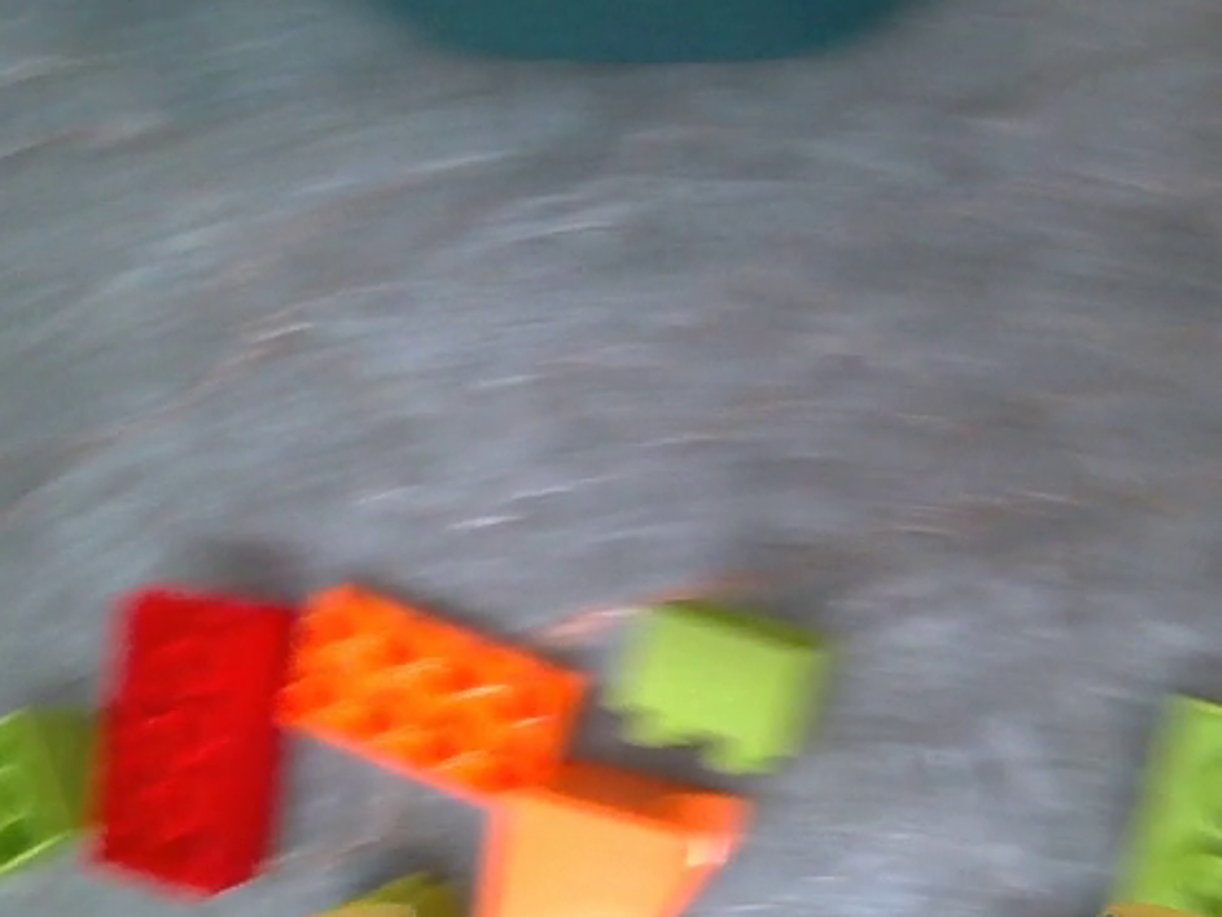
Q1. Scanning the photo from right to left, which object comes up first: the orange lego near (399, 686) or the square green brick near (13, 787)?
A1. The orange lego

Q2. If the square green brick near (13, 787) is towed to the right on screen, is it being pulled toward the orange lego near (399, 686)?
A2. Yes

